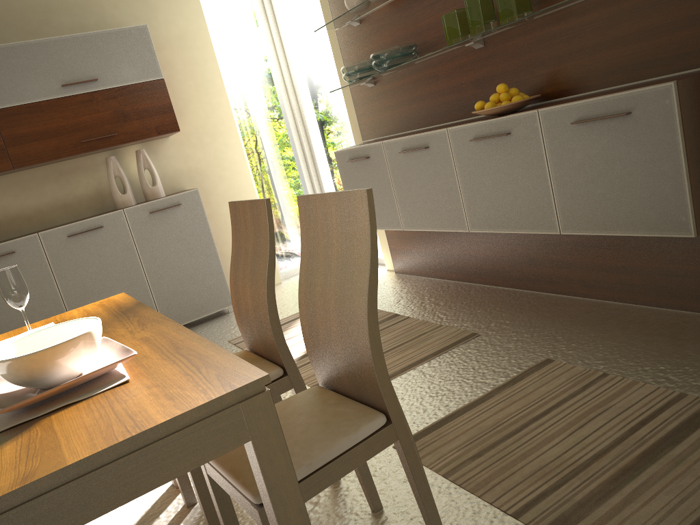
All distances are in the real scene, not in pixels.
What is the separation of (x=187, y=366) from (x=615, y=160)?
1.91 metres

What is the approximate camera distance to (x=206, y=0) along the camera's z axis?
16.6 ft

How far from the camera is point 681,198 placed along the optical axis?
2.22 metres

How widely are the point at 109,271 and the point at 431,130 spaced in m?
2.54

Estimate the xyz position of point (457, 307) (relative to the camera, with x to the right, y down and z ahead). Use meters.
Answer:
(0.64, 0.27, 3.58)

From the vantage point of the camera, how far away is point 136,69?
437cm

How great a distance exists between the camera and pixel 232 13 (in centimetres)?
517

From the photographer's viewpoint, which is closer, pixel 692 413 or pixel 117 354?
pixel 117 354

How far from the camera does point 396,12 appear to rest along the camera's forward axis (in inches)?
147

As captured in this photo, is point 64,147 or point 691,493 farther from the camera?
point 64,147

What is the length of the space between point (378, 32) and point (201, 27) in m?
1.76

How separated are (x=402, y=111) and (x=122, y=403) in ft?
10.6

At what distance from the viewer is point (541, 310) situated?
3.21 meters

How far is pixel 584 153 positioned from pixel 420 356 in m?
1.21

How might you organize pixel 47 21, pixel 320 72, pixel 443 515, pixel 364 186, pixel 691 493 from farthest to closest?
1. pixel 320 72
2. pixel 47 21
3. pixel 364 186
4. pixel 443 515
5. pixel 691 493

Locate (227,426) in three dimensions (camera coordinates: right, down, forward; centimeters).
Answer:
(-21, 28, 104)

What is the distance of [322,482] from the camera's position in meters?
1.39

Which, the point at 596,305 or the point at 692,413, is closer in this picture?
the point at 692,413

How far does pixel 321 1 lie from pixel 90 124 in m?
1.88

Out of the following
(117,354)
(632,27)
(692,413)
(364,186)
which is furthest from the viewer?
(364,186)

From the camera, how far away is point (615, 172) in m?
2.41

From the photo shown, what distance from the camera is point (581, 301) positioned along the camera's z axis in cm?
318

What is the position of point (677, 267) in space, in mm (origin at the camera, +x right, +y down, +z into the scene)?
(1459, 23, 2699)
